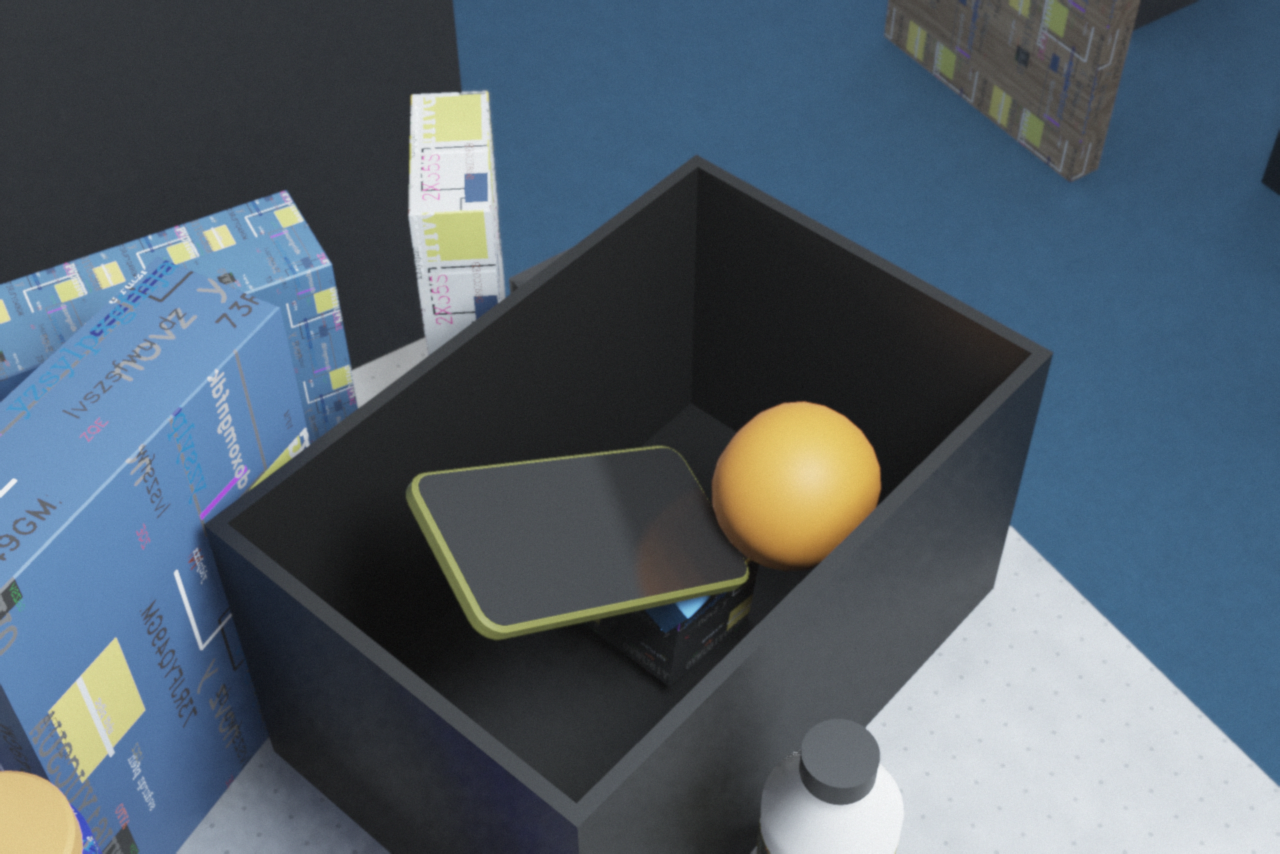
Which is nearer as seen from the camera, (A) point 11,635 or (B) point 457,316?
(A) point 11,635

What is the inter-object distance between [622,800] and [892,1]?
2.24m

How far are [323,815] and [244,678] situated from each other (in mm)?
74

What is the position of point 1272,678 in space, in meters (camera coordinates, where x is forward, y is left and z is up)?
(1.940, -0.709, -0.282)

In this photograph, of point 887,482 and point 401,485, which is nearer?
point 401,485

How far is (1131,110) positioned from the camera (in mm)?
2613

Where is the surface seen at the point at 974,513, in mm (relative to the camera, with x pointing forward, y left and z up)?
(773, -149, -39)

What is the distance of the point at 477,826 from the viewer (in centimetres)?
66.6

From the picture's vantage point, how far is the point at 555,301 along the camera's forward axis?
30.93 inches

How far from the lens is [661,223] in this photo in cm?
82.4

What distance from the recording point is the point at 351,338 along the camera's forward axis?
1.43 meters

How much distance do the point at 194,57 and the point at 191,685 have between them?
575 millimetres

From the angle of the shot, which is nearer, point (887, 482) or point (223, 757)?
point (223, 757)

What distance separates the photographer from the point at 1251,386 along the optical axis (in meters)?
2.24

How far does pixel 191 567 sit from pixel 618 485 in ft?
0.60

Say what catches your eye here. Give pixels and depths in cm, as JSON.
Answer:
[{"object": "phone", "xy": [573, 538], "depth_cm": 71.2}]

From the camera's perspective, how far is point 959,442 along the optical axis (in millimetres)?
707

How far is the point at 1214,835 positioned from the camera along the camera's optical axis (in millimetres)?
777
